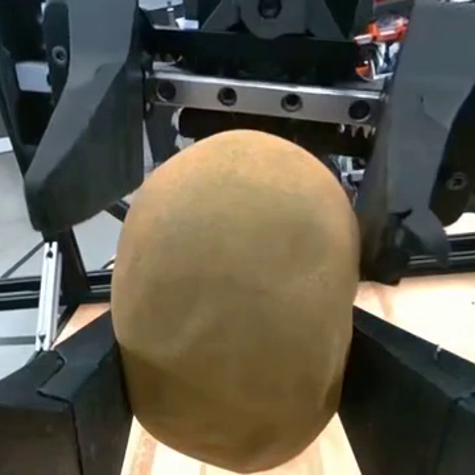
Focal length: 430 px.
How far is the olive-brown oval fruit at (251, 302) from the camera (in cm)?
6.9
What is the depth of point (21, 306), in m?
0.692
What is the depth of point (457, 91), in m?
0.093
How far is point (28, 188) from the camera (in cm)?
7.4
